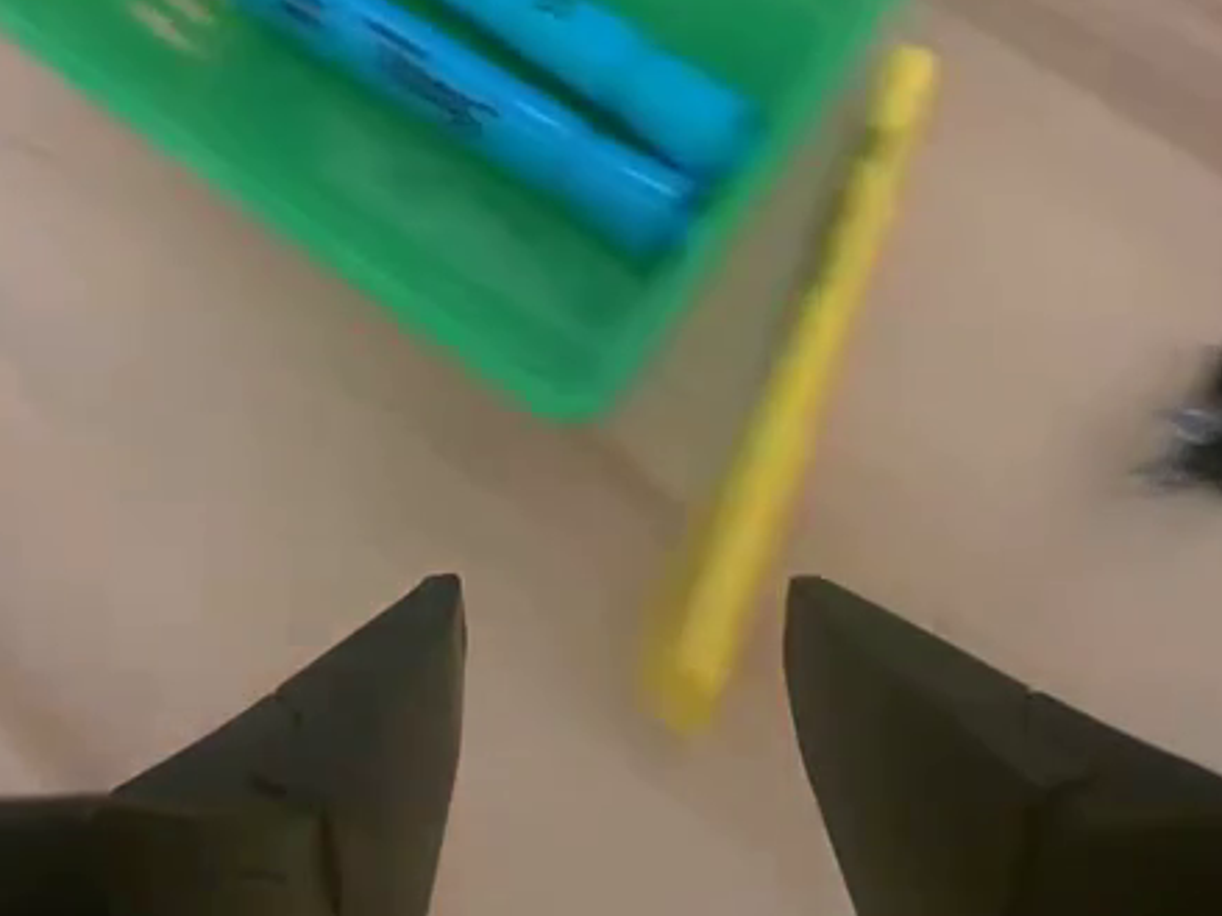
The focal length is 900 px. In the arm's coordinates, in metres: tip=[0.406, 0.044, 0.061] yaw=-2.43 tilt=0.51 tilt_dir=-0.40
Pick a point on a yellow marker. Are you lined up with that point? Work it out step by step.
Yellow marker: at (736, 538)
Going straight down, the gripper lands at: (684, 589)
Error right in the image ≈ 0.011 m
Error up in the image ≈ 0.011 m
Image right, in the arm's axes = (cos(yaw), sin(yaw)) = (cos(-2.43), sin(-2.43)) = (-0.757, -0.653)
Image up, in the arm's axes = (-sin(yaw), cos(yaw)) = (0.653, -0.757)
Move = error right × image right + error up × image up = 0.011 × (-0.757, -0.653) + 0.011 × (0.653, -0.757) = (-0.001, -0.016) m
New position = tip + move = (0.406, 0.044) + (-0.001, -0.016) = (0.405, 0.028) m
Distance to move = √((-0.001)² + (-0.016)²) = 0.016 m
Lined up (within 0.02 m)? 0.016 < 0.02, so yes
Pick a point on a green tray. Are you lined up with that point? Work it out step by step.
Green tray: at (494, 277)
Going straight down, the gripper lands at: (684, 589)
Error right in the image ≈ -0.039 m
Error up in the image ≈ 0.067 m
Image right, in the arm's axes = (cos(yaw), sin(yaw)) = (cos(-2.43), sin(-2.43)) = (-0.757, -0.653)
Image up, in the arm's axes = (-sin(yaw), cos(yaw)) = (0.653, -0.757)
Move = error right × image right + error up × image up = -0.039 × (-0.757, -0.653) + 0.067 × (0.653, -0.757) = (0.073, -0.025) m
New position = tip + move = (0.406, 0.044) + (0.073, -0.025) = (0.479, 0.019) m
Distance to move = √(0.073² + (-0.025)²) = 0.077 m
Lined up (within 0.02 m)? 0.077 ≥ 0.02, so no
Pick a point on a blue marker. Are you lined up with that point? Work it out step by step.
Blue marker: at (438, 79)
Going straight down, the gripper lands at: (684, 589)
Error right in the image ≈ -0.044 m
Error up in the image ≈ 0.100 m
Image right, in the arm's axes = (cos(yaw), sin(yaw)) = (cos(-2.43), sin(-2.43)) = (-0.757, -0.653)
Image up, in the arm's axes = (-sin(yaw), cos(yaw)) = (0.653, -0.757)
Move = error right × image right + error up × image up = -0.044 × (-0.757, -0.653) + 0.100 × (0.653, -0.757) = (0.099, -0.047) m
New position = tip + move = (0.406, 0.044) + (0.099, -0.047) = (0.505, -0.003) m
Distance to move = √(0.099² + (-0.047)²) = 0.110 m
Lined up (within 0.02 m)? 0.110 ≥ 0.02, so no
